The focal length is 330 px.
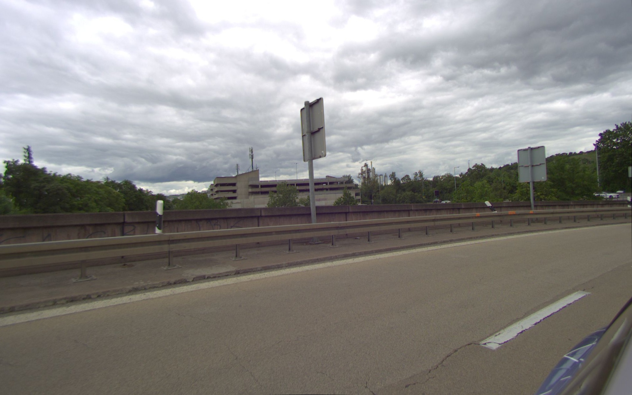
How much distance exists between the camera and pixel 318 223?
30.7 ft

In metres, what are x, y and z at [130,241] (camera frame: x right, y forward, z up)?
(-2.96, 5.33, -0.76)

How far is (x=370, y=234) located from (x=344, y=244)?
1085 millimetres

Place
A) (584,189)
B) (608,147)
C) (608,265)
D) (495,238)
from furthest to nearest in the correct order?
(608,147) > (584,189) > (495,238) > (608,265)

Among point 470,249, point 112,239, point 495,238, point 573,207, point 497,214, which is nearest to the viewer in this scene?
point 112,239

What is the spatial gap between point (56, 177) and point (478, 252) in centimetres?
6039

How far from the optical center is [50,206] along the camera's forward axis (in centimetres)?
4501

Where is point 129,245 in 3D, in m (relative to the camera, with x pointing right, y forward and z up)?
(-2.98, 5.35, -0.82)

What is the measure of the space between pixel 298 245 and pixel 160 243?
11.6ft

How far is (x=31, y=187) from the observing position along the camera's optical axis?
140 ft

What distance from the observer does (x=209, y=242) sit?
6.13m

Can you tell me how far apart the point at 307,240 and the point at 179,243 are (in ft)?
13.2

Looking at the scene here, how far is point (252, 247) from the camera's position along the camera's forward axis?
8.11 m

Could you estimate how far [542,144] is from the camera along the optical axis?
15.4m

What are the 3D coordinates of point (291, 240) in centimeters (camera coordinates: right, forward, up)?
(-54, 882, -122)

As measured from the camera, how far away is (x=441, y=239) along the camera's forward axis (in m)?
9.64

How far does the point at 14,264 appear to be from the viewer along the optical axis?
14.4 feet

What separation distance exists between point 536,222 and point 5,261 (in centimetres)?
1753

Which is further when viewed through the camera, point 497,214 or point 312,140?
point 497,214

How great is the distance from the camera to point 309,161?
29.0 ft

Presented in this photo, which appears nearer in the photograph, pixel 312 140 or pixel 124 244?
pixel 124 244

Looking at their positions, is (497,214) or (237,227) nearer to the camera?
(237,227)

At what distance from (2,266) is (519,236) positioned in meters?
12.8
